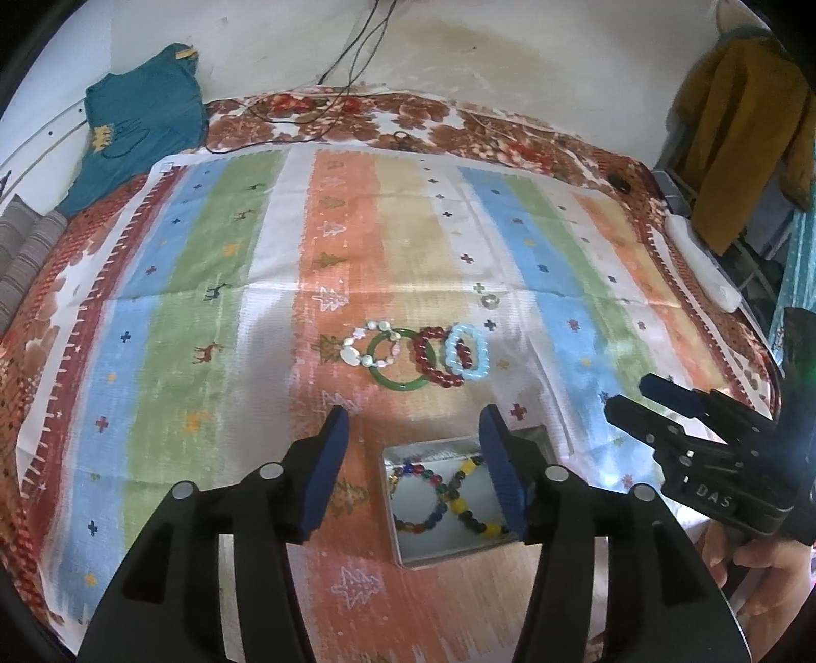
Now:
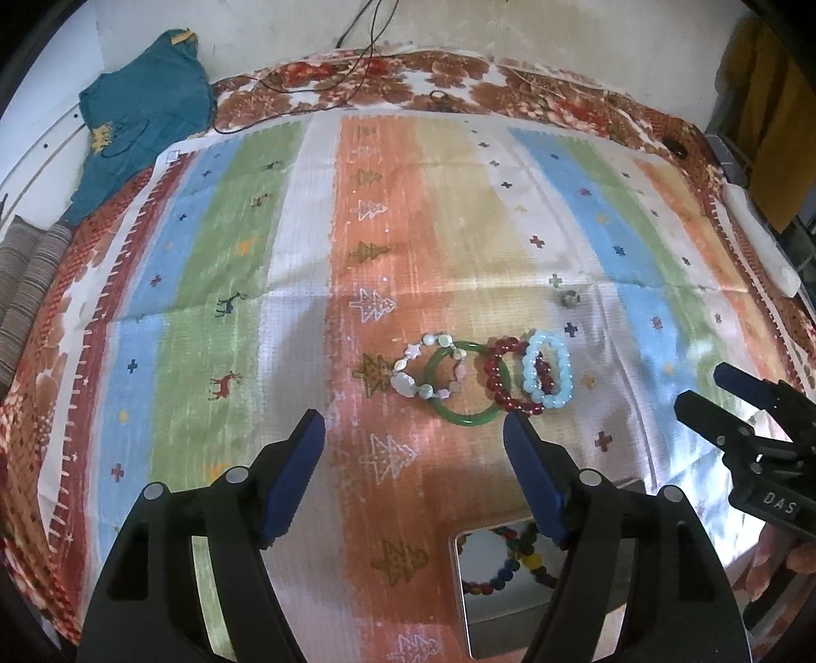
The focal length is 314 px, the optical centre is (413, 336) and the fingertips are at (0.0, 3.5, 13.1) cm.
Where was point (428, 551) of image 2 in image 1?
[367, 489]
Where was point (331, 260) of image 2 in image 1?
[299, 264]
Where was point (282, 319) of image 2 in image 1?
[258, 304]
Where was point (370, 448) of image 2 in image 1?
[321, 400]
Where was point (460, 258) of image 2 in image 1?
[401, 268]
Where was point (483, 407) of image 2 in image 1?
[413, 378]
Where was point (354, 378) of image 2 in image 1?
[312, 350]
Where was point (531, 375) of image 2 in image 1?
[452, 353]
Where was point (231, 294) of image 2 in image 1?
[218, 283]
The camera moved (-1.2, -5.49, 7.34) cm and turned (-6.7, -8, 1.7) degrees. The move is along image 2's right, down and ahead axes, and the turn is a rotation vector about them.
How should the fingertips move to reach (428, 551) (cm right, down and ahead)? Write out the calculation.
In image 1: (367, 489)
Lens distortion: too large to triangulate
Depth by eye ≈ 19.0 cm
Right of the camera ≈ 1.1 cm
Down from the camera ≈ 15.7 cm
Offset = (right, down, depth) − fingertips = (1.1, 15.7, 19.0) − (0.0, 3.5, 13.1) = (1.1, 12.2, 5.9) cm
Between the fingers? no
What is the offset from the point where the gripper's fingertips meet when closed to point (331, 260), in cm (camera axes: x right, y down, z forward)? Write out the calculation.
In image 1: (299, 264)
Lens distortion: too large to triangulate
Depth by eye ≈ 30.5 cm
Right of the camera ≈ -8.4 cm
Down from the camera ≈ -7.7 cm
Offset = (right, down, depth) − fingertips = (-8.4, -7.7, 30.5) − (0.0, 3.5, 13.1) = (-8.4, -11.2, 17.4) cm
Between the fingers? no
